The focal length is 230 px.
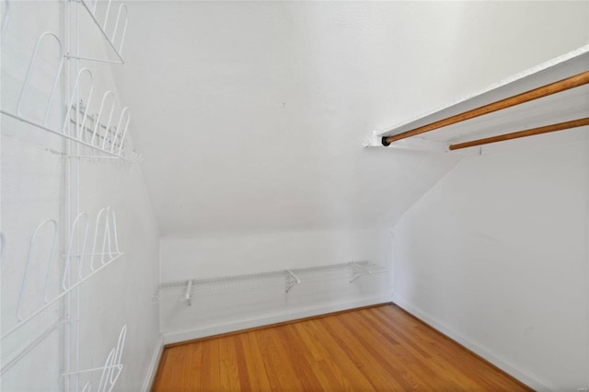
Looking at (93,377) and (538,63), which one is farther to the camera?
(538,63)

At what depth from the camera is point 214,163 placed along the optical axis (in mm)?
1464

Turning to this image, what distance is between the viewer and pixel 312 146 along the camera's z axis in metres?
1.51

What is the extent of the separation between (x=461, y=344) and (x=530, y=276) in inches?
32.9

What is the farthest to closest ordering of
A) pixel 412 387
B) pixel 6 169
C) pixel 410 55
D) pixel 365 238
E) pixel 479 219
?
pixel 365 238 → pixel 479 219 → pixel 412 387 → pixel 410 55 → pixel 6 169

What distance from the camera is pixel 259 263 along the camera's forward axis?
2234 millimetres

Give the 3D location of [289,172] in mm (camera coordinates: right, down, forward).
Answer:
(-36, -167, 1663)

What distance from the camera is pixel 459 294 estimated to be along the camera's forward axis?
2.01 m

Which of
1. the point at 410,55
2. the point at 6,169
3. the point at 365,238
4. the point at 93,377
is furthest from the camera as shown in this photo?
the point at 365,238

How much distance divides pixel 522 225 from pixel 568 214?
24 centimetres

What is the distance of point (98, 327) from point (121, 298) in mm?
251

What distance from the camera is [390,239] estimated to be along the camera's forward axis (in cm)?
273

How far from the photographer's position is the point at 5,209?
47cm

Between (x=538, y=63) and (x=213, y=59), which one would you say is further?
(x=538, y=63)

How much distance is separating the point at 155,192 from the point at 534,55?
229 cm

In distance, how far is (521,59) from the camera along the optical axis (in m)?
1.22

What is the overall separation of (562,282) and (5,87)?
252 cm

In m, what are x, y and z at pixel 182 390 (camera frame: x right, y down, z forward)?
(-0.73, 1.27, 1.53)

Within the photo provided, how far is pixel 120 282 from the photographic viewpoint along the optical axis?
3.51ft

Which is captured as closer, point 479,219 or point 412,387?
point 412,387

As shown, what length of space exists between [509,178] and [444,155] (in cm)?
45

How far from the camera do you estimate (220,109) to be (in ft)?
3.97

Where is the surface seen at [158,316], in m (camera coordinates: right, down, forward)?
(-1.12, 0.99, 1.92)
